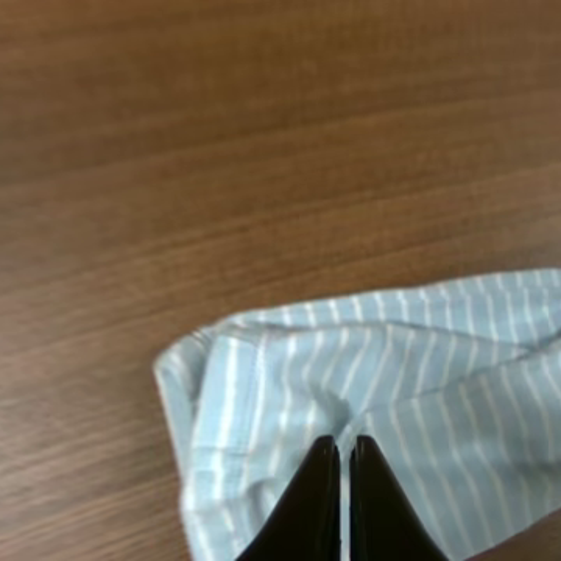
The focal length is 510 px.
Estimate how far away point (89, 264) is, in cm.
21.6
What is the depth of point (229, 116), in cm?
23.7
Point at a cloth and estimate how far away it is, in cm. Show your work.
Position in the image: (538, 384)
Edge pixels: (489, 274), (527, 525)
Span in pixels = sqrt((527 - 489)^2 + (525 - 274)^2) = 254 px
Physical span: about 11.4 cm
Distance from the camera = focal length * physical span / span in pixels = 510 * 11.4 / 254 = 22.9 cm
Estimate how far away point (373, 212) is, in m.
0.240
